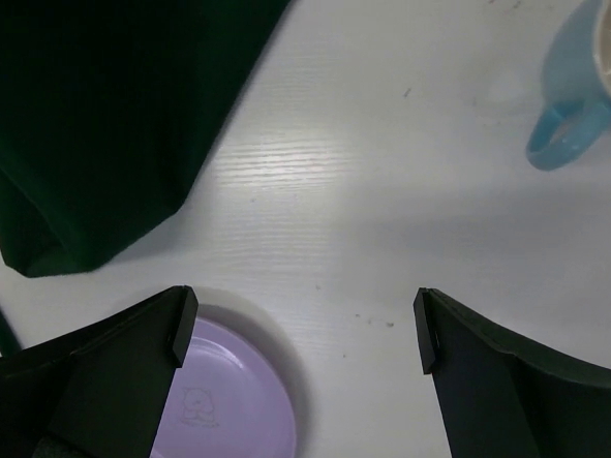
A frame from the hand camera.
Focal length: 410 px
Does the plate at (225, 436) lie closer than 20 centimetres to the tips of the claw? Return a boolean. False
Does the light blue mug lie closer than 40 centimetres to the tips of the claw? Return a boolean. True
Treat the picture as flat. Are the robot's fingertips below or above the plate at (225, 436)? Above
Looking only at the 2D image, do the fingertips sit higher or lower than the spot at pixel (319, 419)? Higher
